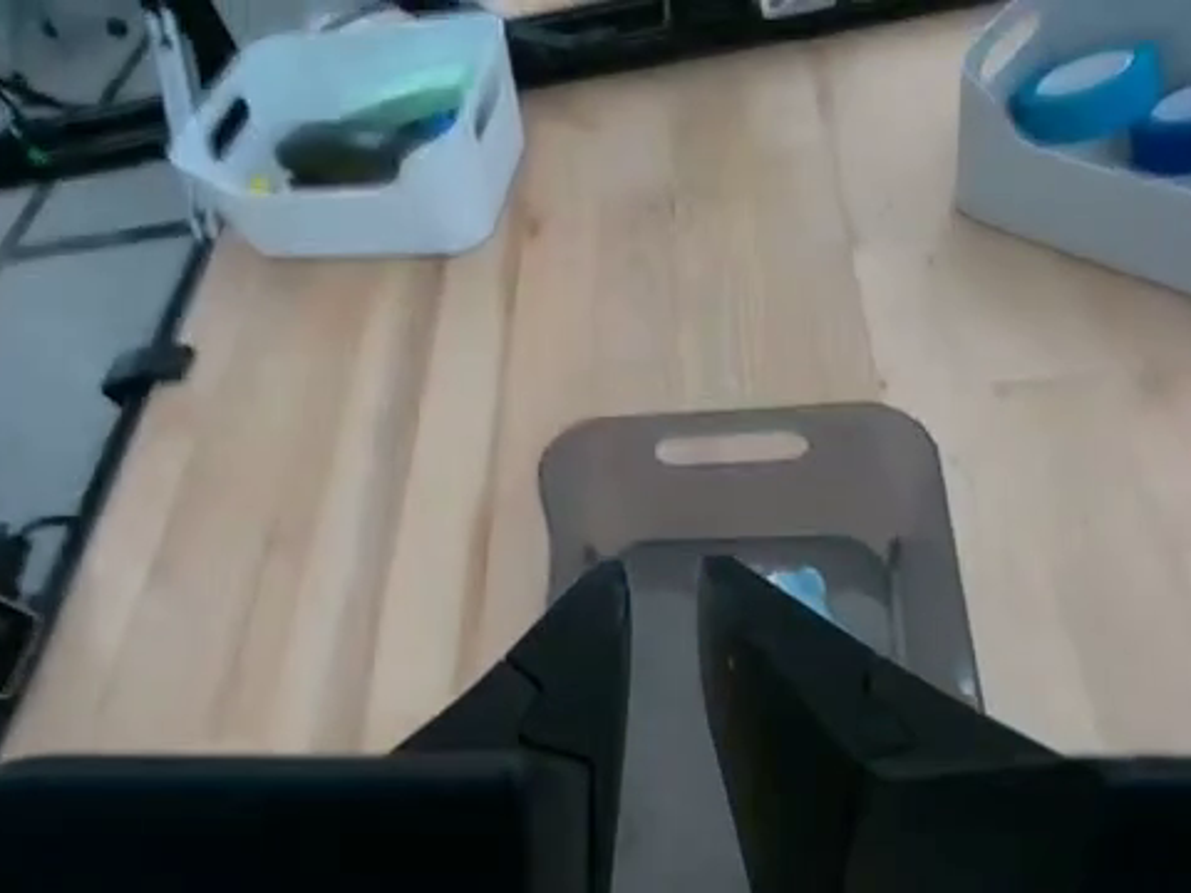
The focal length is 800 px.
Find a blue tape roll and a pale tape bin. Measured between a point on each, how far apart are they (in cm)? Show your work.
Blue tape roll: pixel (1088, 97), depth ≈ 39.3 cm
Pale tape bin: pixel (306, 75), depth ≈ 54.8 cm
Offset in the image plane ≈ 44.8 cm
Depth offset = 54.8 - 39.3 = 15.5 cm
Distance = √(offset in the image plane² + depth offset²) = √(44.8² + 15.5²) = 47.4 cm
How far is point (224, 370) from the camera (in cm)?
48.9
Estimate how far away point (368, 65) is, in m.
0.533
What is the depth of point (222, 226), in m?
0.580
